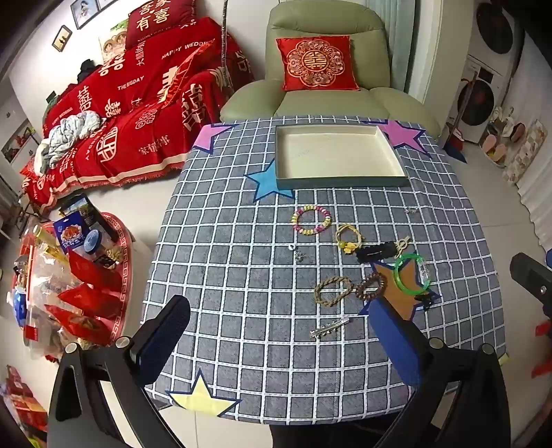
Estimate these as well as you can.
Query: Give me the range from the camera to point (307, 173). (in cm) Leave out the unit.
Result: 46.2
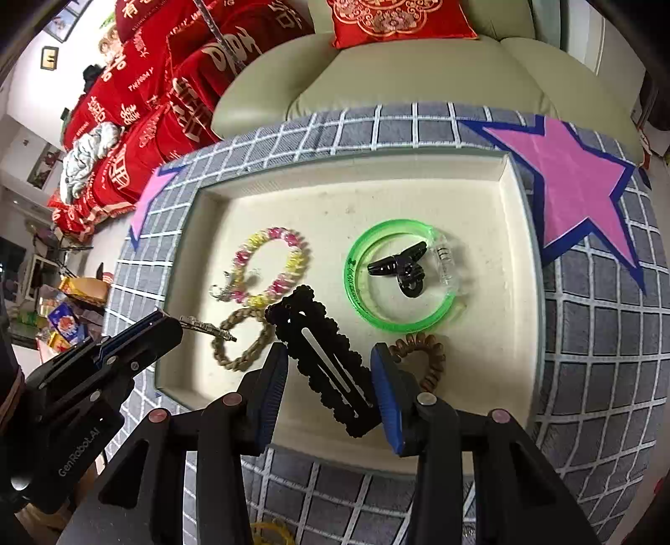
Query: Give me the range from the camera to point (434, 332). (in cm) Leave out the unit.
Result: 15.5
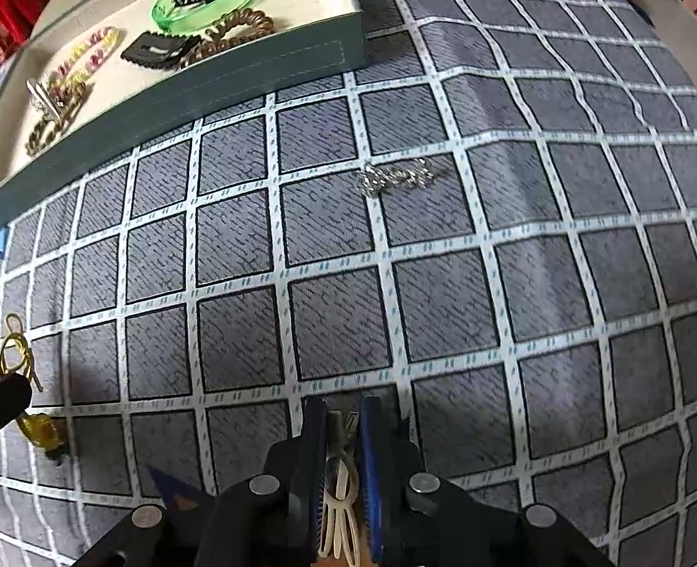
Query: Give me the range from the camera to point (352, 141). (in cm) Leave out the unit.
Result: 15.7
